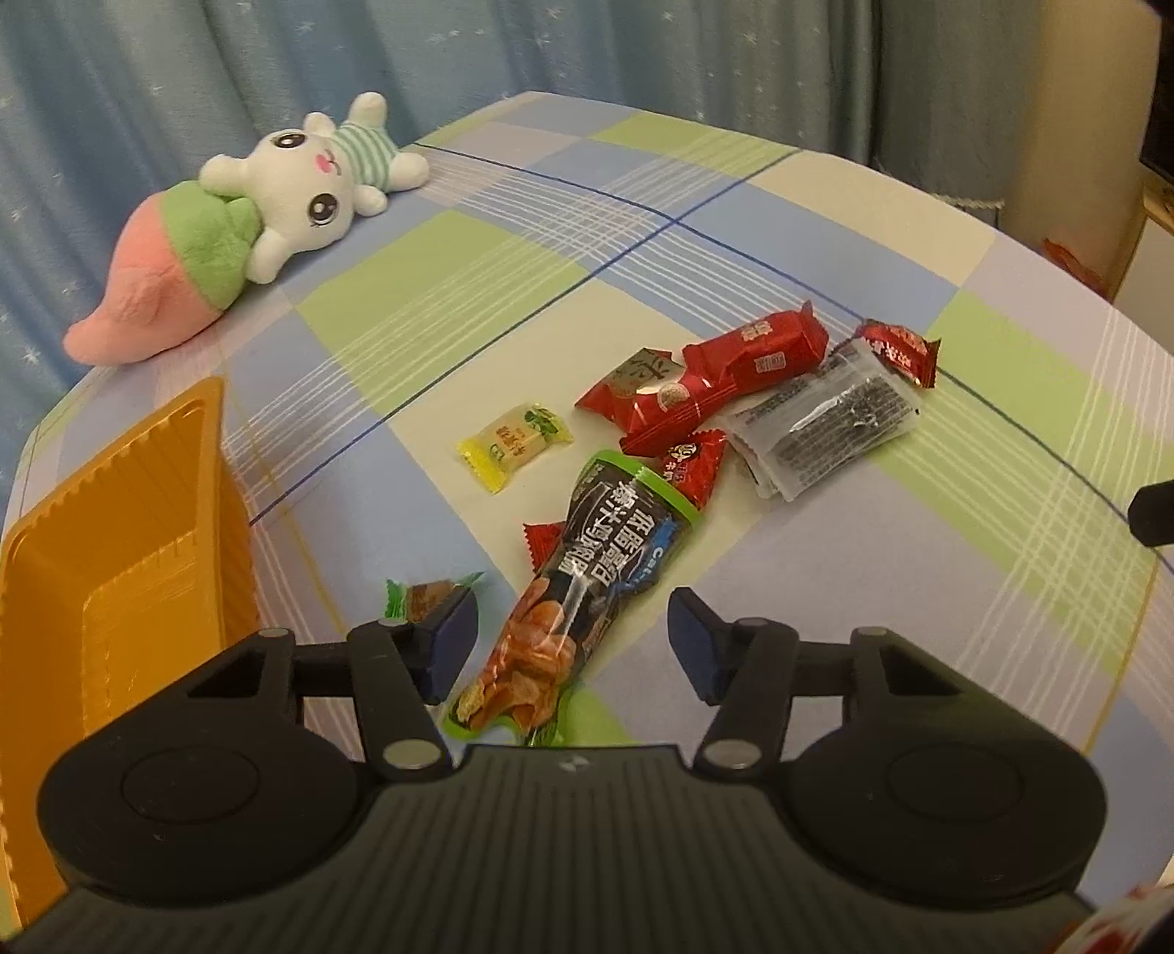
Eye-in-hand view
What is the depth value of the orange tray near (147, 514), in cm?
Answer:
It's about 24.0 centimeters away.
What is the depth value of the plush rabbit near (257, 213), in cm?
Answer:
It's about 36.9 centimeters away.
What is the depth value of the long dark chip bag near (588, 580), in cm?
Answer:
It's about 17.3 centimeters away.
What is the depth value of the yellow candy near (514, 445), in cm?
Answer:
It's about 23.8 centimeters away.
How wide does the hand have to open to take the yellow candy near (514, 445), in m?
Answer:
My estimate is 0.025 meters.
